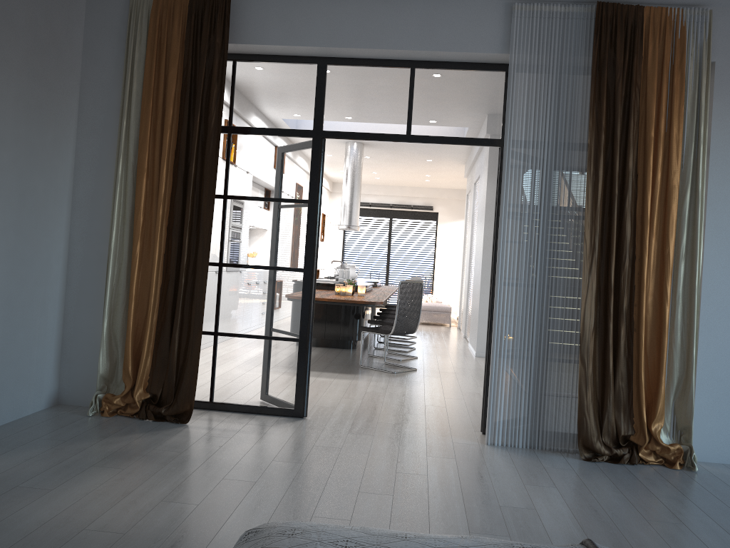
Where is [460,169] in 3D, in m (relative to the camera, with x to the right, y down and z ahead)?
(2.07, -1.90, 13.67)

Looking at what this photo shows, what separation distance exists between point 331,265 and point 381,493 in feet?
46.5

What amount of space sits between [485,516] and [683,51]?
328cm

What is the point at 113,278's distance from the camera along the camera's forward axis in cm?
454

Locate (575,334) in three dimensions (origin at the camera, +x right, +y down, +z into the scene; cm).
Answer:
(142, 52, 427)

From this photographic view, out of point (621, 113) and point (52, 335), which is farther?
point (52, 335)

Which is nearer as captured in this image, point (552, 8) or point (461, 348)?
point (552, 8)

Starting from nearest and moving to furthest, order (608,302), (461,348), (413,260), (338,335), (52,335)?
(608,302), (52,335), (338,335), (461,348), (413,260)

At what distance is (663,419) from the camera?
412cm

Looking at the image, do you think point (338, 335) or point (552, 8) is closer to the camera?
point (552, 8)

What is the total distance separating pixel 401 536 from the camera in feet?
5.51

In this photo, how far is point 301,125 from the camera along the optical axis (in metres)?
4.75

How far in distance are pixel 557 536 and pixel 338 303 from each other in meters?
3.97

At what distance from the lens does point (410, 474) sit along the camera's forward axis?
3.60 m

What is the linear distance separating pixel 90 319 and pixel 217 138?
1629mm

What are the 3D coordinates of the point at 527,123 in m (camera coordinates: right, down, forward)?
(1.12, -0.92, 4.34)

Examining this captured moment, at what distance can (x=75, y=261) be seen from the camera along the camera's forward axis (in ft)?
15.3

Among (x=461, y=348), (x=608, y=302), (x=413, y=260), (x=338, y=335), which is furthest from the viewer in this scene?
(x=413, y=260)

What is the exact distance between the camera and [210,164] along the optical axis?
14.5ft

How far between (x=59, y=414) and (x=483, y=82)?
3819 mm

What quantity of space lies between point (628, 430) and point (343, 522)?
2.22m

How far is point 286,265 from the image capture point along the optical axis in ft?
15.6

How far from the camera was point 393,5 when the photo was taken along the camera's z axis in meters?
4.48
